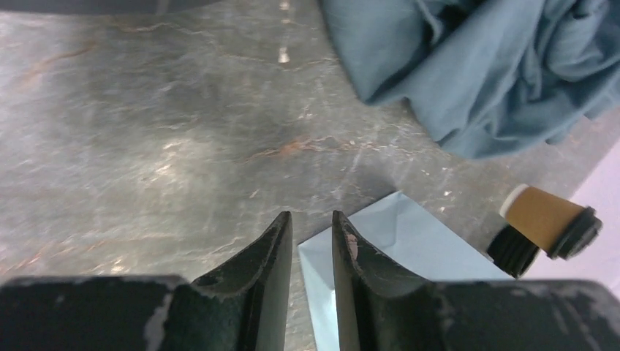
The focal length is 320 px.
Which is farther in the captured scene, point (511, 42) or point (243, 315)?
point (511, 42)

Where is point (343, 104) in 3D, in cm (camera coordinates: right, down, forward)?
(1.8, -4.7, 20.5)

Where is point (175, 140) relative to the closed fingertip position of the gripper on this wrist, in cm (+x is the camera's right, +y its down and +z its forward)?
(-6.7, -3.7, 0.8)

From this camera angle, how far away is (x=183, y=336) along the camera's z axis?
36 millimetres

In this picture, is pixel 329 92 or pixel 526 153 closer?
pixel 329 92

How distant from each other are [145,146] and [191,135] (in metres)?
0.022

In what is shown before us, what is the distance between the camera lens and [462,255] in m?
0.234

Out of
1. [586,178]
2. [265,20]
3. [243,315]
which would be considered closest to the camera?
[243,315]

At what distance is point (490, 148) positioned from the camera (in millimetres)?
305

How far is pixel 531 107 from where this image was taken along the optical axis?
0.273m

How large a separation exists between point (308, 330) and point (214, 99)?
0.283 metres

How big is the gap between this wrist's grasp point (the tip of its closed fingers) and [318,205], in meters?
0.095

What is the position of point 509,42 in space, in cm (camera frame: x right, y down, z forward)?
(13.2, -9.1, 21.3)

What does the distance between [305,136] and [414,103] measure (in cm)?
7.2

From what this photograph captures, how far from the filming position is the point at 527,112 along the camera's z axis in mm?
276

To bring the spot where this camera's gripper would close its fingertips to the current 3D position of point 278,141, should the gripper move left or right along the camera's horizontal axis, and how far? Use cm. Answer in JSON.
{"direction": "left", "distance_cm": 2.0}

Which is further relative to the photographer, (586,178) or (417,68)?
(586,178)

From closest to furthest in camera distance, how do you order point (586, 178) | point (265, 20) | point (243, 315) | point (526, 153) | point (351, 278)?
1. point (243, 315)
2. point (351, 278)
3. point (265, 20)
4. point (526, 153)
5. point (586, 178)

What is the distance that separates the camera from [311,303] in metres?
0.301

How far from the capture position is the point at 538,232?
0.443m

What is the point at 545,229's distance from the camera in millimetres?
434

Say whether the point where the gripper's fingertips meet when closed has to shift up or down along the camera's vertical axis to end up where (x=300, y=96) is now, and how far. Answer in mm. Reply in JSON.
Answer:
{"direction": "up", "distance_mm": 65}

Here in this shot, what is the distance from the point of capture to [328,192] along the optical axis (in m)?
0.243

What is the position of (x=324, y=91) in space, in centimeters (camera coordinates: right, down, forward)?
(0.6, -5.1, 19.2)

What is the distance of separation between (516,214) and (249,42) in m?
0.478

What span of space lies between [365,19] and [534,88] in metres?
0.196

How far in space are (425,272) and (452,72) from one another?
13.7 cm
